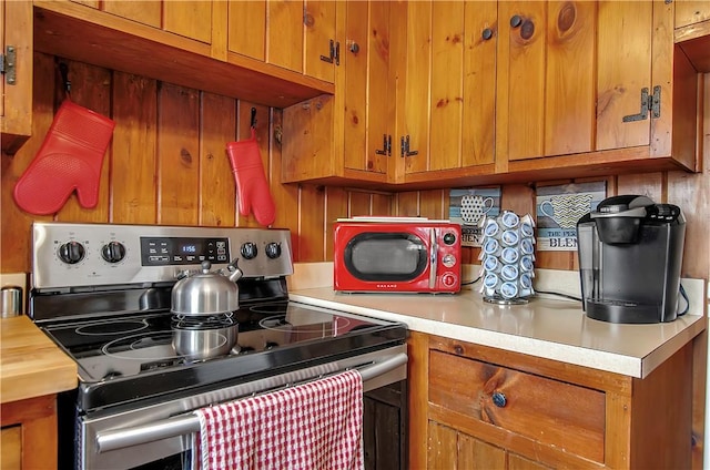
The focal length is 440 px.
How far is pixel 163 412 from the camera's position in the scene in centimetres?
72

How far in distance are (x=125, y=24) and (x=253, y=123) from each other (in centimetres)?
57

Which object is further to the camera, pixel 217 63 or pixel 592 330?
pixel 217 63

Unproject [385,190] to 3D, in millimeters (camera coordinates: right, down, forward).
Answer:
(133, -196, 1913)

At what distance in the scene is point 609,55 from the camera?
1.14m

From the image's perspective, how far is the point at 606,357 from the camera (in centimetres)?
81

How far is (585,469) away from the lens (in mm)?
851

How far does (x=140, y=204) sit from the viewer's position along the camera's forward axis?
4.30ft

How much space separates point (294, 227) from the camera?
5.46 ft

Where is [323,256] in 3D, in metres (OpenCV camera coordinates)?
(-0.13, 0.09, 1.76)

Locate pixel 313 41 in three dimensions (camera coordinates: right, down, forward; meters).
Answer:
(-0.13, -0.61, 1.39)

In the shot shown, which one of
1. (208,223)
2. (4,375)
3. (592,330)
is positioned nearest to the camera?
(4,375)

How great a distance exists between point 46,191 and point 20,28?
1.38 ft

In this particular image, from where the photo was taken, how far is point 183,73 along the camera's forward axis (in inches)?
50.4

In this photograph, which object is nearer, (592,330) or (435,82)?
(592,330)

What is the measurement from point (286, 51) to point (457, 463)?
4.01 ft

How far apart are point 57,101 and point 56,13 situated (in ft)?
1.00

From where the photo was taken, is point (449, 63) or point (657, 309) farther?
point (449, 63)

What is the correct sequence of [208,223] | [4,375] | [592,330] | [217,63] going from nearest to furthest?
[4,375]
[592,330]
[217,63]
[208,223]

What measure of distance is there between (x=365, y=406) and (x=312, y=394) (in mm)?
245

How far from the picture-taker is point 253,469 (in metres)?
0.77

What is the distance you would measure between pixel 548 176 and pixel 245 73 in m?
0.99

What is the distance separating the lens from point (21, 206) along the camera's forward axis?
1.12 m
